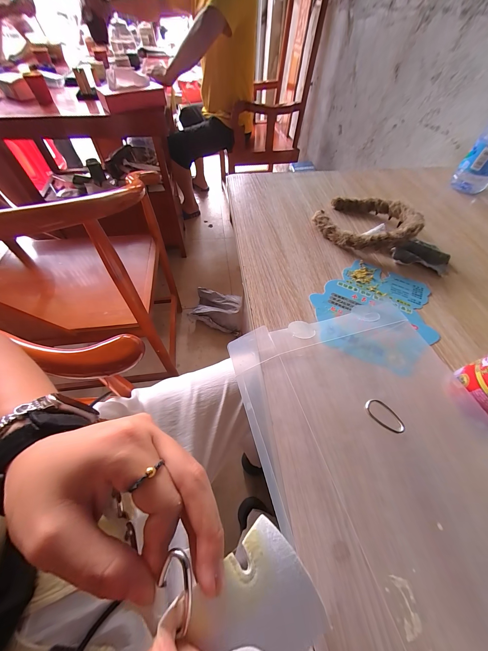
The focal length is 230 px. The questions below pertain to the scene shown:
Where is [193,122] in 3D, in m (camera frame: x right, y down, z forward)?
(-0.348, -1.402, 1.591)

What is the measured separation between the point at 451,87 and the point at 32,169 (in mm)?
1959

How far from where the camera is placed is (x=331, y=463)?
0.701ft

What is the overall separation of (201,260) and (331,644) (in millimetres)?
1518

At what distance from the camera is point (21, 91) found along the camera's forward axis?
0.78 meters

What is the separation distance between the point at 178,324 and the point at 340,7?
1.64m

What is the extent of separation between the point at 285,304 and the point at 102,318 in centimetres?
54.8

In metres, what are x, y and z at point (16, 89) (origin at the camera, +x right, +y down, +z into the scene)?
(-0.763, -0.794, 0.773)

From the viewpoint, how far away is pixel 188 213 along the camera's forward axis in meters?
1.84

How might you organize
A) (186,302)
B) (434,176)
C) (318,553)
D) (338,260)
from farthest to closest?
(186,302), (434,176), (338,260), (318,553)

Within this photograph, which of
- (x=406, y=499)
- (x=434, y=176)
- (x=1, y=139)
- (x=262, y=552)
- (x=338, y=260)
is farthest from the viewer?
(x=1, y=139)

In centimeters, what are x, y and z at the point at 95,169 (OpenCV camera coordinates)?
(-68.8, -72.3, 106.8)

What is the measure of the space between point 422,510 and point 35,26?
84.84 inches

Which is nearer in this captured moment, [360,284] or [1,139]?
[360,284]

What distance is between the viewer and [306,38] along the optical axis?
128.4 cm

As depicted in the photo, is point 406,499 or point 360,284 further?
point 360,284

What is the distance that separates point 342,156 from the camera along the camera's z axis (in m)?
1.16

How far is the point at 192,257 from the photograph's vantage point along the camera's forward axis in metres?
1.54

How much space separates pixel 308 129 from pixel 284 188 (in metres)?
1.59

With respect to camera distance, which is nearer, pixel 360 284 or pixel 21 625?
pixel 21 625

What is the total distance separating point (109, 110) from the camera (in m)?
0.77

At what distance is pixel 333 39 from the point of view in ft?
3.81

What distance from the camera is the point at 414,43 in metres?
0.71
